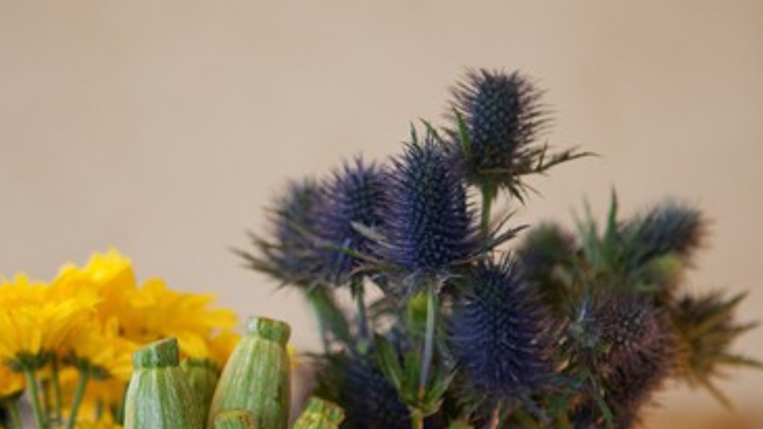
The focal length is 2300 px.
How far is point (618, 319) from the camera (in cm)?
97.6
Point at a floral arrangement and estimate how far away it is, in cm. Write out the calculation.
Position in the image: (490, 313)
Edge pixels: (274, 205), (720, 396)
Span in the image = √((720 − 274)² + (396 − 205)²) = 485 px
Physical span ≈ 21.1 cm
Distance from the camera = focal length × physical span / span in the image = 2300 × 21.1 / 485 = 100.1 cm
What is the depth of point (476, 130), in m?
0.968
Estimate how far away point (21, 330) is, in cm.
99.2
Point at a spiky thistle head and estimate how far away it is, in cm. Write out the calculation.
Position in the image: (426, 215)
Edge pixels: (415, 288), (430, 130)
Span in the image = √((430 − 415)² + (288 − 130)²) = 159 px
Physical span ≈ 6.5 cm
Distance from the camera = focal length × physical span / span in the image = 2300 × 6.5 / 159 = 94.0 cm
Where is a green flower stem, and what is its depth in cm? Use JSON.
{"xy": [422, 392], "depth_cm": 97.6}
